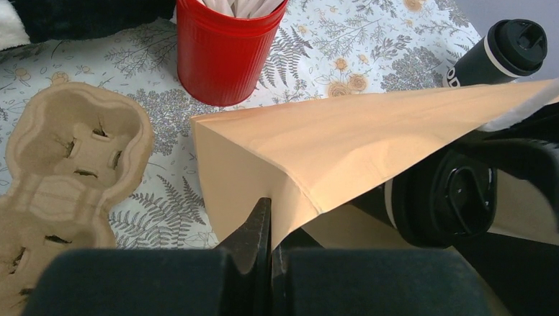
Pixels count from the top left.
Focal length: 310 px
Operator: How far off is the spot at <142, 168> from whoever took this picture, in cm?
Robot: 29.5 centimeters
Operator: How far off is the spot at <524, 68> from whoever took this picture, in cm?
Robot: 42.6 centimeters
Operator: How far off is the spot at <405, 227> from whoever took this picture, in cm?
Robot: 20.1 centimeters
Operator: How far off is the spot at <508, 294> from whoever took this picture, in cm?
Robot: 16.1 centimeters
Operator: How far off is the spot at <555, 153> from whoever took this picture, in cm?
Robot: 10.6 centimeters
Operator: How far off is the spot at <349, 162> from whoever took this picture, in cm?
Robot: 11.8 centimeters
